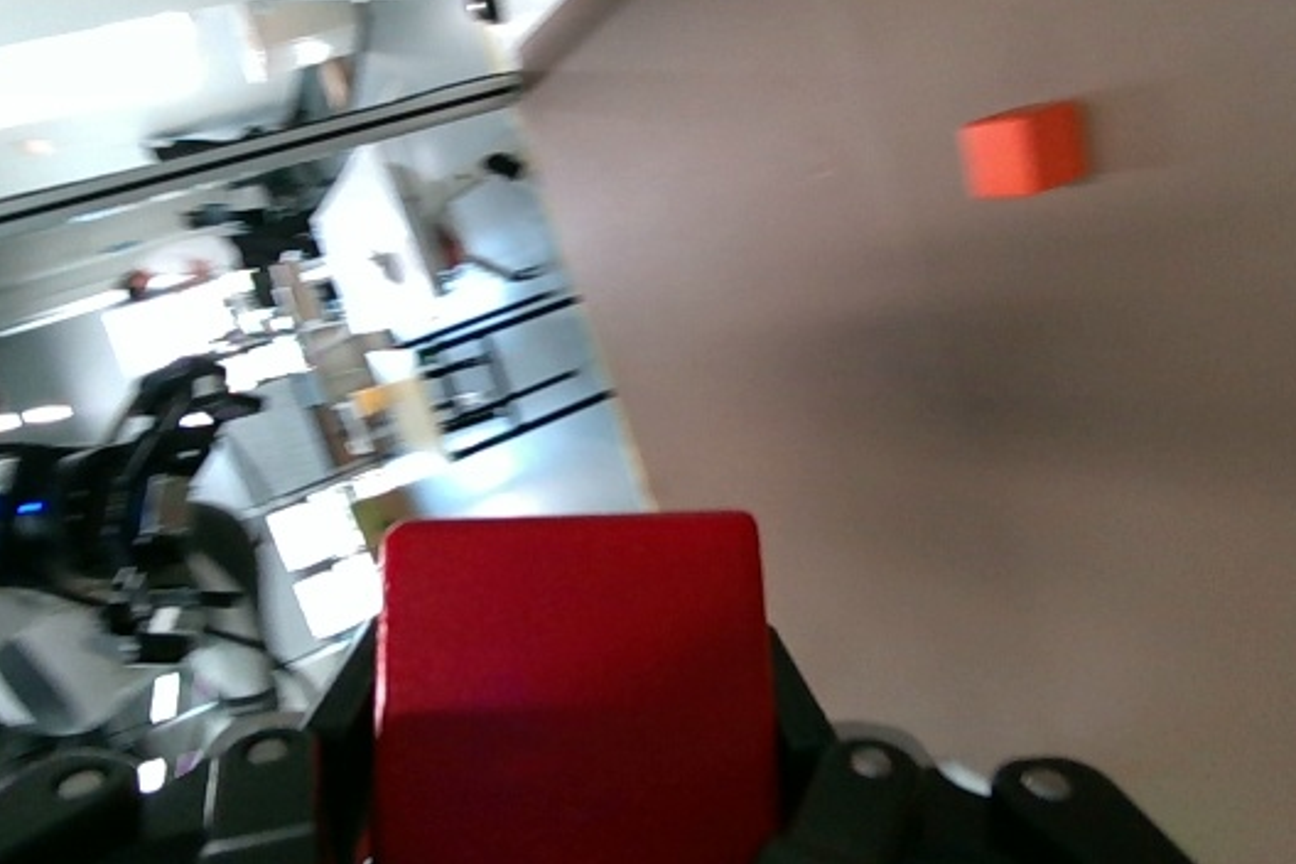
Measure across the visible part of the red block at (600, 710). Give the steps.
True size ≈ 5.0 cm
Edge pixels: (379, 710), (774, 710)
Apparent size = 774 - 379 = 395 px
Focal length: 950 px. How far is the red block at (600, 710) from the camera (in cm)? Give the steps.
Depth = focal length × true size / apparent size = 950 × 5.0 / 395 = 12.0 cm
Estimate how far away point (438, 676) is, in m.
0.121
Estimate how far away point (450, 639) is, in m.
0.123
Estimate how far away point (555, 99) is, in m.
1.306
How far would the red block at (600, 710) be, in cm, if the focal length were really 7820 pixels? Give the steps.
Depth = focal length × true size / apparent size = 7820 × 5.0 / 395 = 99.0 cm
